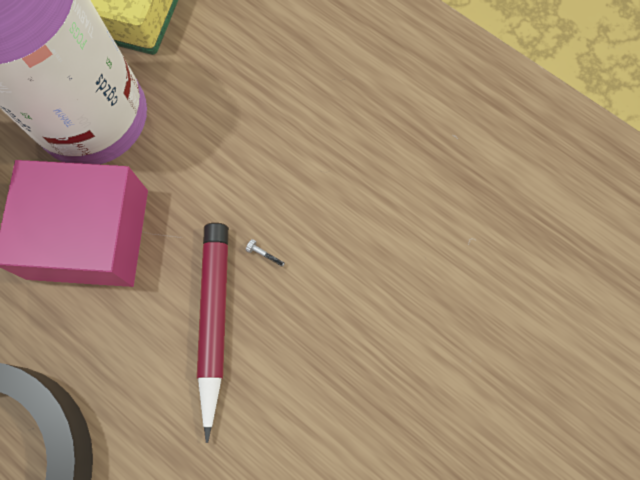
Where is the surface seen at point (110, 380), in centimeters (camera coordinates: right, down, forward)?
(-10.6, 7.1, 33.8)

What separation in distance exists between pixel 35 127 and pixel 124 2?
0.089 metres

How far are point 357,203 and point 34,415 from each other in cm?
19.0

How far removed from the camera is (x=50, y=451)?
0.307 m

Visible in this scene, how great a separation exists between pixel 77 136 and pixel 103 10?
7.6cm

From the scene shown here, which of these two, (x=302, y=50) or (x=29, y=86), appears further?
(x=302, y=50)

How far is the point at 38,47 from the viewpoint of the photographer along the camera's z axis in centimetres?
26.8

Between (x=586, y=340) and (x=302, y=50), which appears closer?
(x=586, y=340)

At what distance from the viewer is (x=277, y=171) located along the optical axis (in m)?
0.367

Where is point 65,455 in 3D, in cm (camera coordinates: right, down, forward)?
(-11.7, 9.9, 30.6)

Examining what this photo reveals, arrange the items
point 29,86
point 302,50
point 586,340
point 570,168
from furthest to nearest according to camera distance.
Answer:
1. point 302,50
2. point 570,168
3. point 586,340
4. point 29,86

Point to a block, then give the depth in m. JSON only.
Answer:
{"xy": [73, 223], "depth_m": 0.324}

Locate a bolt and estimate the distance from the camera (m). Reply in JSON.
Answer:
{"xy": [260, 251], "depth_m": 0.349}

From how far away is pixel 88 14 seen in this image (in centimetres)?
29.1

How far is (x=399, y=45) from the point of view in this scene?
15.18 inches

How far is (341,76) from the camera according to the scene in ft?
1.251

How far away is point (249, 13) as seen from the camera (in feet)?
1.294

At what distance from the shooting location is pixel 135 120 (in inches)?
14.32

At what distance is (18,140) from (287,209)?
0.520ft
